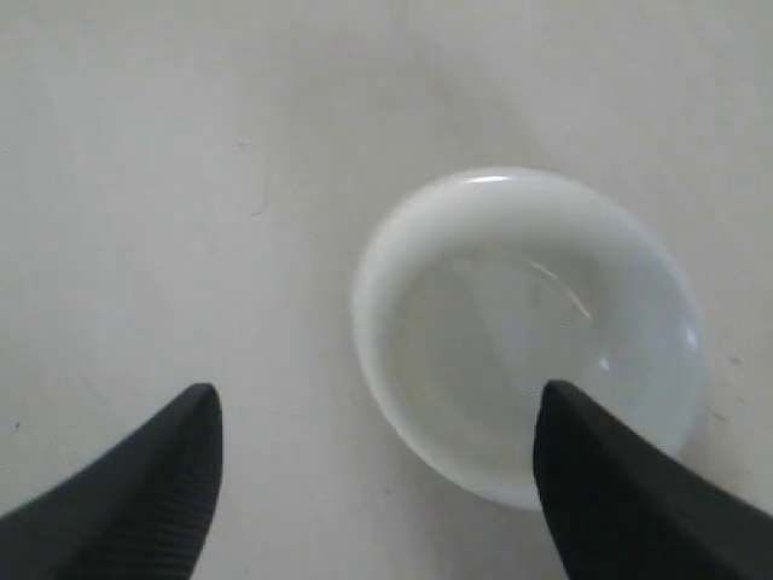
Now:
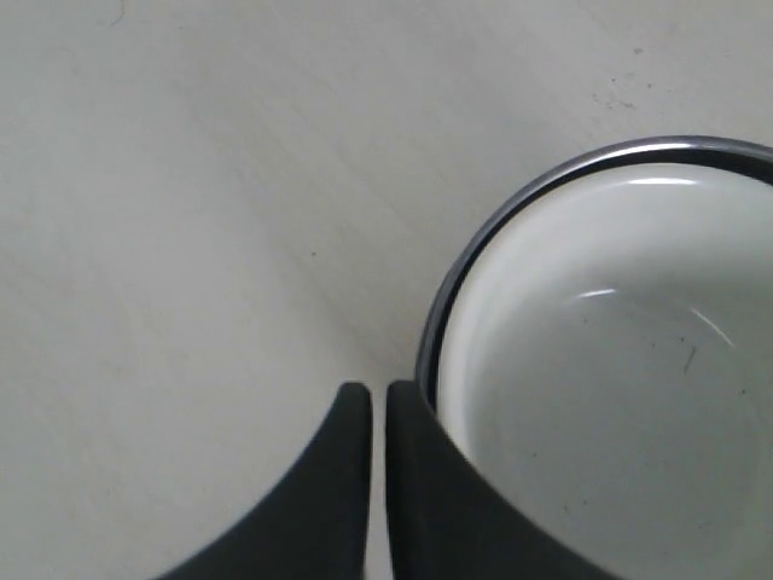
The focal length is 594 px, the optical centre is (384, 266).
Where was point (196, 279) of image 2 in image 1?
[269, 486]
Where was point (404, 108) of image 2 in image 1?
[497, 357]
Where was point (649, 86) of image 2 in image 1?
[739, 393]
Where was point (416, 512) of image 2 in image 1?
on the gripper
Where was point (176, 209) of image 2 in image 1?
[269, 409]
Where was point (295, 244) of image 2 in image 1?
[367, 473]
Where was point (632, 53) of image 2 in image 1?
[727, 354]
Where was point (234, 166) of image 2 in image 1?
[330, 377]
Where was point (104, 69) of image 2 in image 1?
[238, 256]
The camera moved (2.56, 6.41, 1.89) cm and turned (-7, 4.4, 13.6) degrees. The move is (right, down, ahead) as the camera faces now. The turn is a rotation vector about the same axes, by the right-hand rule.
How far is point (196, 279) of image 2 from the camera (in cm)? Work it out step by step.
In image 1: (269, 486)
Lens distortion: small
Without the rotation = (269, 486) rotated by (7, -4.4, -13.6) degrees = (272, 435)
Parallax in y = 435 − 279 = 156 px
Pixels from centre = 435 − 266 = 169 px
Depth = (focal length × move down − pixels from centre × move ahead) ÷ parallax = (594 × 6.41 − 169 × 1.89) ÷ 156 = (3807.54 − 319.41) ÷ 156 = 3488.13 ÷ 156 = 22.4 cm
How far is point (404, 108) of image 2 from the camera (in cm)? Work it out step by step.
In image 1: (497, 357)
Lens distortion: small
Without the rotation = (497, 357) rotated by (7, -4.4, -13.6) degrees = (459, 261)
Parallax in y = 261 − 108 = 153 px
Pixels from centre = 261 − 266 = -5 px
Depth = (focal length × move down − pixels from centre × move ahead) ÷ parallax = (594 × 6.41 − (-5) × 1.89) ÷ 153 = (3807.54 − (-9.45)) ÷ 153 = 3816.99 ÷ 153 = 24.9 cm
